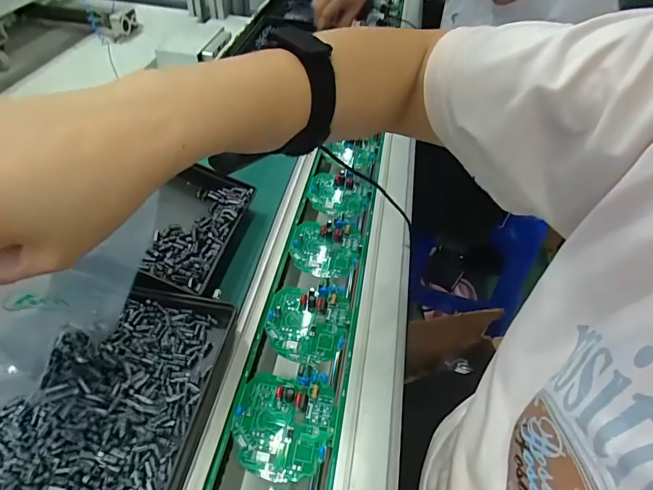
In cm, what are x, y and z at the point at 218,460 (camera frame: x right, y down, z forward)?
(-8.6, 17.1, 33.5)

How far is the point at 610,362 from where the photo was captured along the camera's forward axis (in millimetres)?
224

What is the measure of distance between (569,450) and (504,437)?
76 millimetres

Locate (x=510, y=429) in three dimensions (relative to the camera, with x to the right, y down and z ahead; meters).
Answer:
(0.134, 0.134, 0.308)

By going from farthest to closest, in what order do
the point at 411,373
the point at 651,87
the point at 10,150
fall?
1. the point at 411,373
2. the point at 651,87
3. the point at 10,150

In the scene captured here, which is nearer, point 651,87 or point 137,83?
point 137,83

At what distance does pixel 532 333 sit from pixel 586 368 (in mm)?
69

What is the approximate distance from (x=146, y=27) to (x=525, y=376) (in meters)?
1.19

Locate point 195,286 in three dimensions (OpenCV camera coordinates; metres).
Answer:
(-0.126, 0.040, 0.406)

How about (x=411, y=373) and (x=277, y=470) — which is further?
(x=411, y=373)

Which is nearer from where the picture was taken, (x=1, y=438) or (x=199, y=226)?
(x=1, y=438)

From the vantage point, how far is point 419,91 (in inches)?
12.47

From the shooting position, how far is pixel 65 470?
11.29 inches

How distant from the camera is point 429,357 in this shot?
1.09 m

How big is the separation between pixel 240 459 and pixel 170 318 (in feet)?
0.45

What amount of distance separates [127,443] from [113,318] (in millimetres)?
93

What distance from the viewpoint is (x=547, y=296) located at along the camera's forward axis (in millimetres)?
299

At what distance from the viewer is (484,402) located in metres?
0.35

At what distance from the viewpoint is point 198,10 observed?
1190mm

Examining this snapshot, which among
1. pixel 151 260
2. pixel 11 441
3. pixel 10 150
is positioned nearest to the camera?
pixel 10 150

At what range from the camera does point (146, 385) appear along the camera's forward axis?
1.100 ft

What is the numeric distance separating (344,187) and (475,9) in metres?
0.46

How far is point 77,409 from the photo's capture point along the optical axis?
1.011 feet
